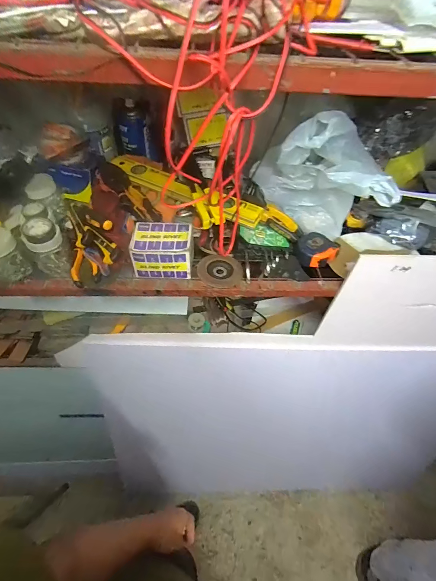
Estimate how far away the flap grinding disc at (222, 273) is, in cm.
62.7
